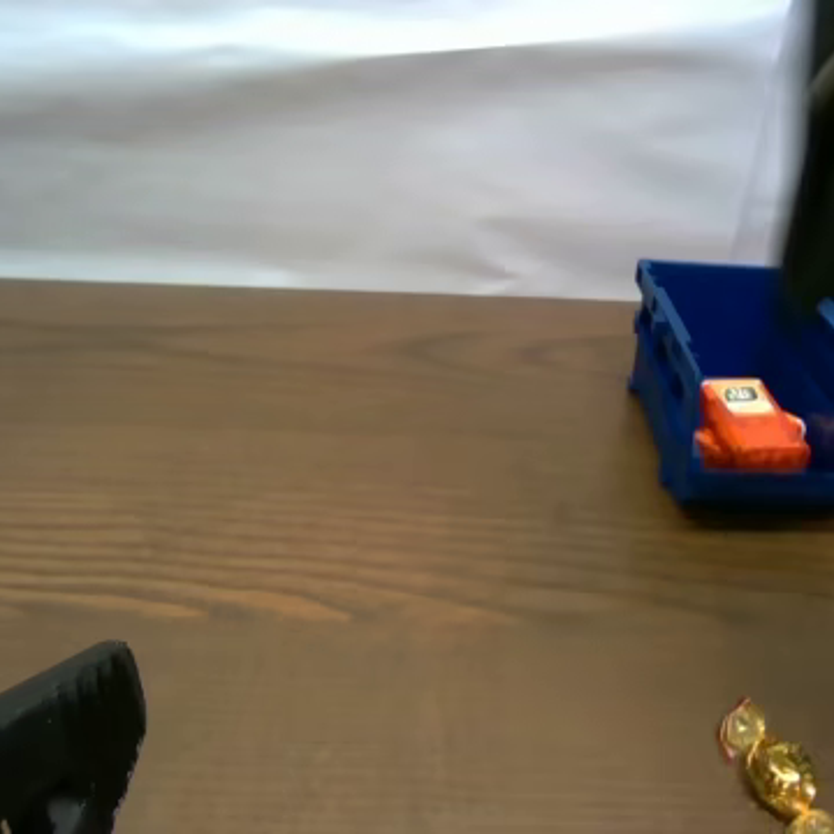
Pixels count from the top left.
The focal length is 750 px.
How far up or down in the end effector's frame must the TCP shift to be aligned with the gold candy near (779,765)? Down 6.0 inches.
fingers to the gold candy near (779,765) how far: 8.4 inches.
